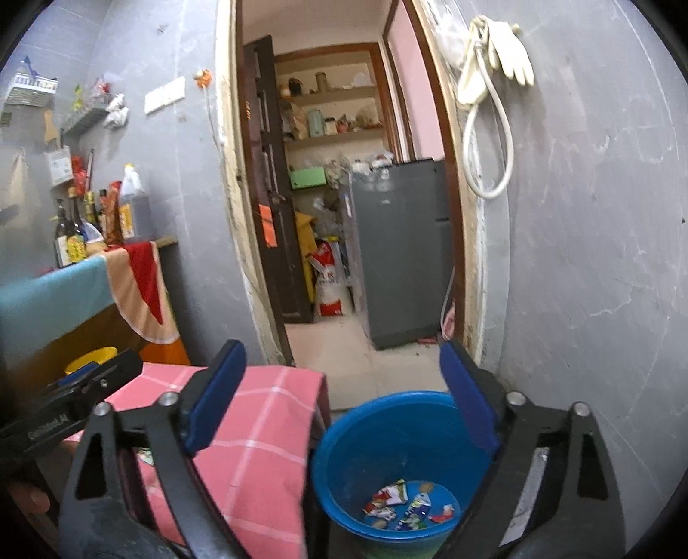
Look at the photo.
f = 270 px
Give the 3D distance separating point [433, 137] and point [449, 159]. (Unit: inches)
24.5
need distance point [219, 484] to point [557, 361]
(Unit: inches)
30.3
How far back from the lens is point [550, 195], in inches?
18.6
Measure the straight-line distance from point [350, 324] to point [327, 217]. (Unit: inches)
27.2
